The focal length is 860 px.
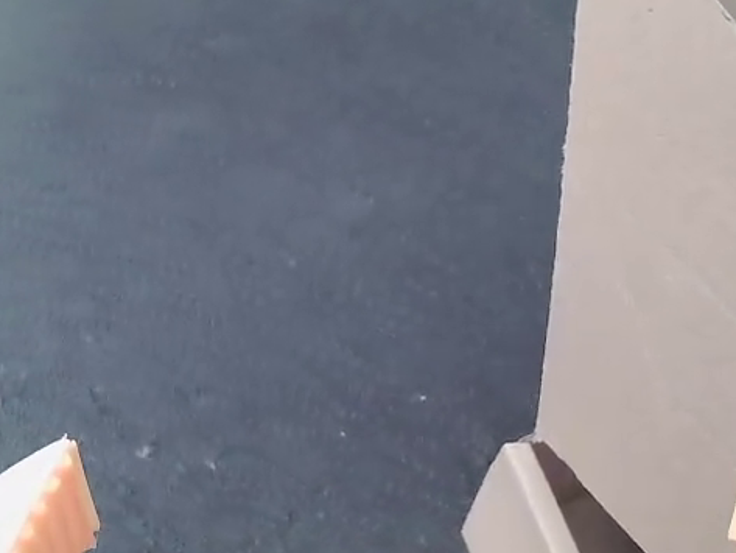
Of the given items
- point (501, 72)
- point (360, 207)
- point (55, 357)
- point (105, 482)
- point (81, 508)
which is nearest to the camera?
point (81, 508)

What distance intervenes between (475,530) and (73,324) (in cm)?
15.8

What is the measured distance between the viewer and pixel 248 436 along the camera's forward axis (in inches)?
10.71

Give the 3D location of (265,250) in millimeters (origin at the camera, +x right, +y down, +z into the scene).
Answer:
(-37, -10, 307)

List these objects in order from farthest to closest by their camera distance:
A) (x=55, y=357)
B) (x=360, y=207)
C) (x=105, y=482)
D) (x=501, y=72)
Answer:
1. (x=501, y=72)
2. (x=360, y=207)
3. (x=55, y=357)
4. (x=105, y=482)

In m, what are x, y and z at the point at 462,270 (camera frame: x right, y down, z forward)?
(0.034, -0.002, 0.305)

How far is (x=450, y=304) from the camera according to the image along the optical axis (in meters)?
0.30

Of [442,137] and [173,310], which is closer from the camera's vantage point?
[173,310]

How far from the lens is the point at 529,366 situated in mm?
287

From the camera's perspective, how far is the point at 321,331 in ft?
0.96

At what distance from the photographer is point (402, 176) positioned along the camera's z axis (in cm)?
32.5

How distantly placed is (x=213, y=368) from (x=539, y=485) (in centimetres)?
14.0

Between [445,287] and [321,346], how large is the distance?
4.9cm

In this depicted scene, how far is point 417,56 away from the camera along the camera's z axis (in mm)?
359

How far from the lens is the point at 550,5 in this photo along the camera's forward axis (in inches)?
15.01

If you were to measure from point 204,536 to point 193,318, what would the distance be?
0.08 metres

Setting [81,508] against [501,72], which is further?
[501,72]

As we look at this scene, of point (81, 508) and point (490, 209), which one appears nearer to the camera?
point (81, 508)

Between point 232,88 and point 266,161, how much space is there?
0.142 ft

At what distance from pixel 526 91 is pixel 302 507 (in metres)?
0.20

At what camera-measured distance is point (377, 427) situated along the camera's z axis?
27.5 cm

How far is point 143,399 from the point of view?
277 millimetres

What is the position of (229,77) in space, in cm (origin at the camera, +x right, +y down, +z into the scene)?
(-5.9, -8.5, 35.0)
